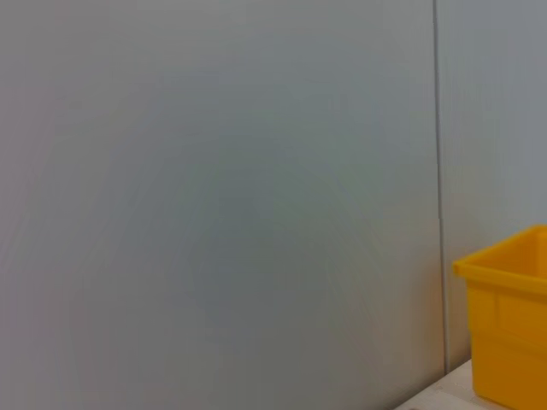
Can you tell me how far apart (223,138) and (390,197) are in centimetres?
16.7

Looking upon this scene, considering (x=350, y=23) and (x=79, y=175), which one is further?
(x=350, y=23)

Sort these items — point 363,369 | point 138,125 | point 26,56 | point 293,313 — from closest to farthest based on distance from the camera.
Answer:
point 26,56
point 138,125
point 293,313
point 363,369

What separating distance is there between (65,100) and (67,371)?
0.133m

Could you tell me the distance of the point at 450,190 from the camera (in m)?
0.471

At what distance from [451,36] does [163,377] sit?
35.8 cm

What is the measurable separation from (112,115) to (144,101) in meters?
0.019

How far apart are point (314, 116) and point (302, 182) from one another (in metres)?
0.045

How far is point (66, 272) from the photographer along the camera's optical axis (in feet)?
0.835

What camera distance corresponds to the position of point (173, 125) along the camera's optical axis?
0.282 m

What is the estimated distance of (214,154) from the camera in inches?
11.78

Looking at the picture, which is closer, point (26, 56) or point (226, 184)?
point (26, 56)

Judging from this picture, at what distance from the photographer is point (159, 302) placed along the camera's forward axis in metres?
0.288

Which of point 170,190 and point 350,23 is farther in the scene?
point 350,23

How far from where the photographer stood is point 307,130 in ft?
1.132

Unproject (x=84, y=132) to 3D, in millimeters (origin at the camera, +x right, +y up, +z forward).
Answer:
(-88, 36, 253)

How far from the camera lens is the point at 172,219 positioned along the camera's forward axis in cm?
28.8

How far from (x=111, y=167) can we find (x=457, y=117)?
326 mm

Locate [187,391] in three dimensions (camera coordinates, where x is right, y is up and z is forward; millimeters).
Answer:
(-46, -108, 305)

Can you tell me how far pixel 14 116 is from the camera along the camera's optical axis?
23.3 centimetres

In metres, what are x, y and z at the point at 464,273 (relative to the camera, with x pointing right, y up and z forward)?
(0.152, -0.052, 0.405)

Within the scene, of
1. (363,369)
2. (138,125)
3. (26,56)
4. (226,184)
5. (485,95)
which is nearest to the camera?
(26,56)

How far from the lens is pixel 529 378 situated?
0.393m
